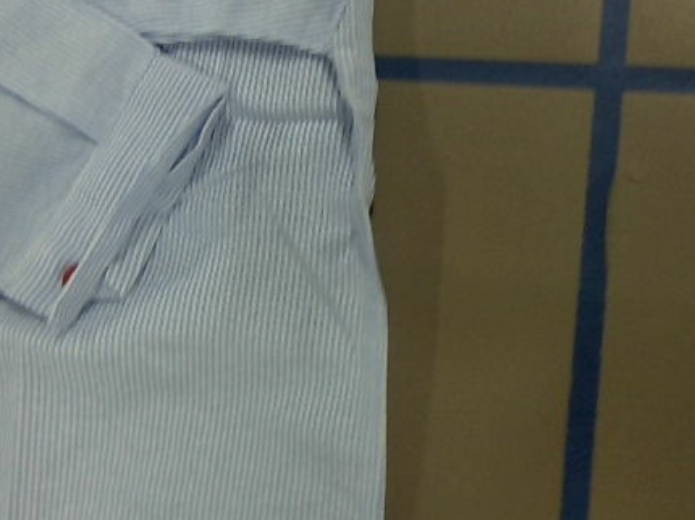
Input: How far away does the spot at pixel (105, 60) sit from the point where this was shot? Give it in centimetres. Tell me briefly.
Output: The camera is 31.4 centimetres from the spot at pixel (105, 60).
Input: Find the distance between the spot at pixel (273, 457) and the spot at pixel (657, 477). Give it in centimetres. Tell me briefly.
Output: ~13.6 centimetres
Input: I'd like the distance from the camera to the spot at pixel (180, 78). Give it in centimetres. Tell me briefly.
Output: It's 30.5 centimetres away.
